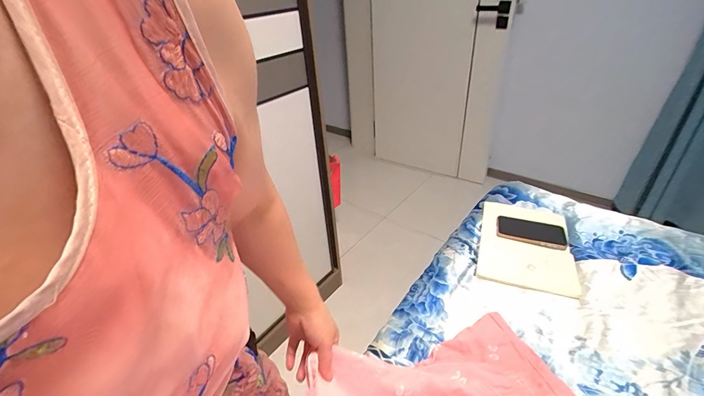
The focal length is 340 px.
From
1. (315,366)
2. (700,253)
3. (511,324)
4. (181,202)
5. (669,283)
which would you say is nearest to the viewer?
(181,202)

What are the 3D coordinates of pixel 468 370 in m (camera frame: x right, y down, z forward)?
(0.202, 0.299, 0.588)

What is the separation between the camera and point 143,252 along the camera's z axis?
0.491ft

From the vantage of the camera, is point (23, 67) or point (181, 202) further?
point (181, 202)

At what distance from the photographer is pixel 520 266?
0.81 meters

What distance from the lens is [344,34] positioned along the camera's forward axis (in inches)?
86.98

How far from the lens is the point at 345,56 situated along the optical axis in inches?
92.24

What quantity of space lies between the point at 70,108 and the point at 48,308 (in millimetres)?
72

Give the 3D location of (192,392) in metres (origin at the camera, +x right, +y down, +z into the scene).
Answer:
(-0.094, 0.115, 0.201)

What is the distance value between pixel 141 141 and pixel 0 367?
0.315 feet

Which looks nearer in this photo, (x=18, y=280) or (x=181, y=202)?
(x=18, y=280)

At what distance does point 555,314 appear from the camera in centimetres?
70.6

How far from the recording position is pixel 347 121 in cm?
276.6

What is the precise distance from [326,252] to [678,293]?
1.04 metres

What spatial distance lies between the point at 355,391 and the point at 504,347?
0.946ft

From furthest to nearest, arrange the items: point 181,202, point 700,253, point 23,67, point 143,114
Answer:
point 700,253 > point 181,202 > point 143,114 > point 23,67

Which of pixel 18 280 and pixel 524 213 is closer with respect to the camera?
pixel 18 280

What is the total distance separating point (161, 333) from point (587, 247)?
1.00 m

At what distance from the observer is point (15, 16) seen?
11.6cm

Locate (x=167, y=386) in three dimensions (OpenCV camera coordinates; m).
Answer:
(-0.097, 0.099, 0.179)

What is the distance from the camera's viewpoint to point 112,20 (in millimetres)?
141

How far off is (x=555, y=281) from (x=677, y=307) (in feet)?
0.76

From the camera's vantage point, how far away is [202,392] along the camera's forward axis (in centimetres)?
21.4
